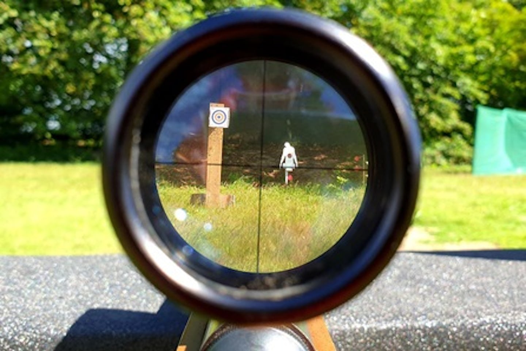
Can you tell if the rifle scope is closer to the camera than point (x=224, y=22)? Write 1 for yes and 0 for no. 0
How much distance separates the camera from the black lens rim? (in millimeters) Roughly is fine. 147 millimeters
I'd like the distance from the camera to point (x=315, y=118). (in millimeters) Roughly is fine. 157 millimeters
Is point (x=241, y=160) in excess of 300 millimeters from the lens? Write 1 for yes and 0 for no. 0
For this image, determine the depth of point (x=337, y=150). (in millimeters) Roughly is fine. 159 millimeters
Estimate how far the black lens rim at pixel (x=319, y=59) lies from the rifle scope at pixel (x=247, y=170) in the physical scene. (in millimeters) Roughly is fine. 23 millimeters
